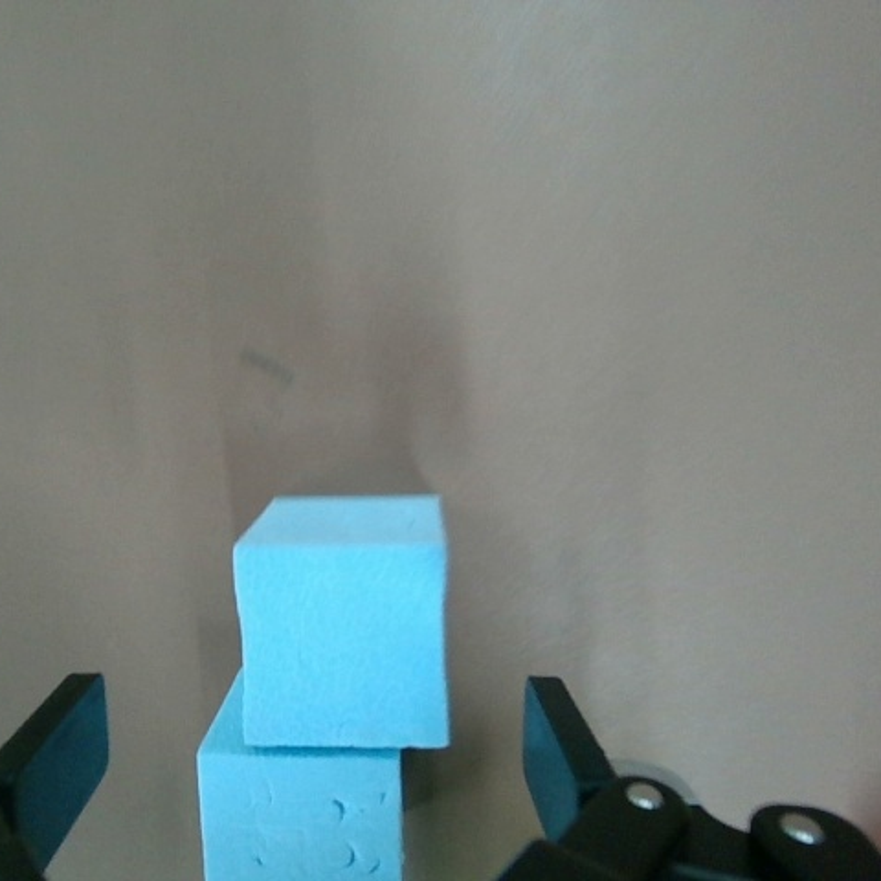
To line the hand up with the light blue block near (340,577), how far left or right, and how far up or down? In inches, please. 0 inches to the right and 1 inch up, roughly.
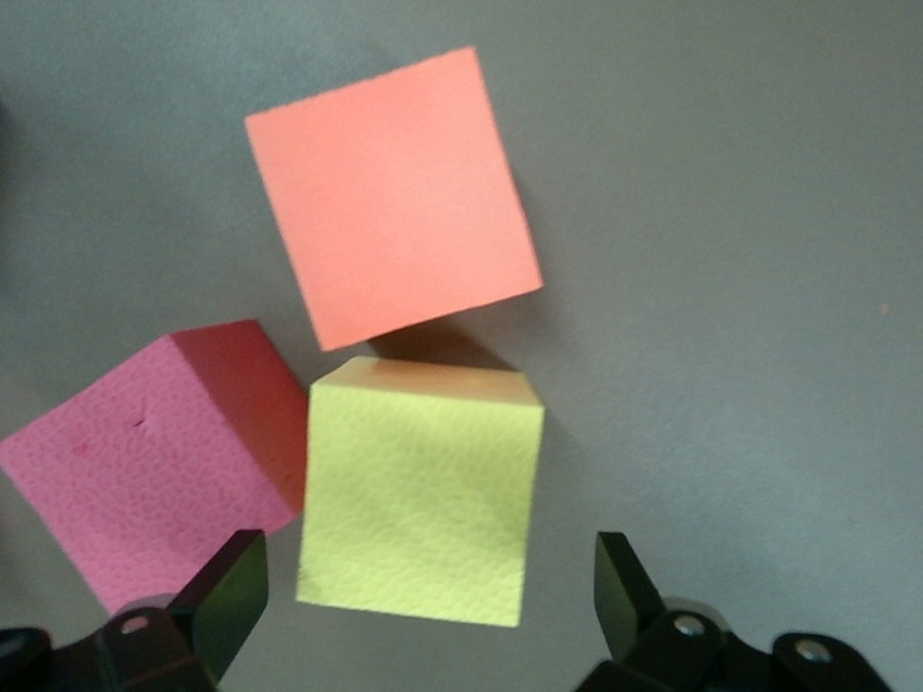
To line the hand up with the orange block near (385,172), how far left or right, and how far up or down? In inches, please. 0 inches to the left and 4 inches up, roughly.
